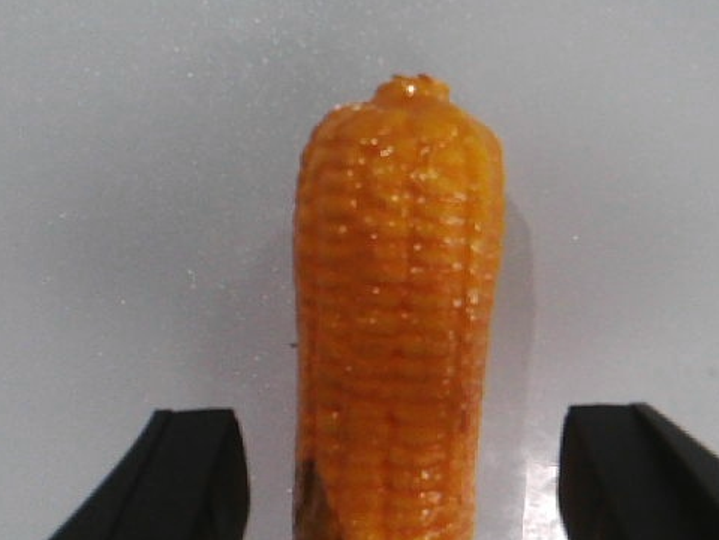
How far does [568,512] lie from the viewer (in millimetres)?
109

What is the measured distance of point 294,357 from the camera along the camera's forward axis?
0.619ft

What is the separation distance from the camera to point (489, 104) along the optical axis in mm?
181

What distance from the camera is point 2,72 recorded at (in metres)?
0.194

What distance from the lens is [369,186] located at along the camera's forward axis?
142mm

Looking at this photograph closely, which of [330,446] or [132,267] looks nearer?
[330,446]

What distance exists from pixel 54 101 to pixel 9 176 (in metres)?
0.023

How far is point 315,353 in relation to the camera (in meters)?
0.148

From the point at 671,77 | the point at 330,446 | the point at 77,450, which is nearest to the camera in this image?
the point at 330,446

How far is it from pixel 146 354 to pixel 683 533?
5.68 inches

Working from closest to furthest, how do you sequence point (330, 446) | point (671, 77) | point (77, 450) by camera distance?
point (330, 446), point (671, 77), point (77, 450)

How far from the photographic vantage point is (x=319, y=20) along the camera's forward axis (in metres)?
0.185

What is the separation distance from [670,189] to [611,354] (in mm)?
42

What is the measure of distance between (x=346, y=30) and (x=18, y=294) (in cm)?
10.9

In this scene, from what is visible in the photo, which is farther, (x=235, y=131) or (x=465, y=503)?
(x=235, y=131)

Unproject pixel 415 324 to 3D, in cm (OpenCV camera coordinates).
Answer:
(1.1, 1.1, 14.2)

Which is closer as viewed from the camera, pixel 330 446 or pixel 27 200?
pixel 330 446

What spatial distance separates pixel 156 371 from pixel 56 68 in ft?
0.268

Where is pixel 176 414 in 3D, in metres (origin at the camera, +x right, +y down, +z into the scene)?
(-0.027, 0.021, 0.110)

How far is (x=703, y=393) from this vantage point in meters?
0.177

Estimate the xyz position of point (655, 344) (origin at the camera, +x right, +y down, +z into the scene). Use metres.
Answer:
(0.072, 0.018, 0.178)

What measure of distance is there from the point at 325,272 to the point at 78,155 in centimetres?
8.7

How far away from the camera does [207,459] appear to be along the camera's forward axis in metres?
0.098
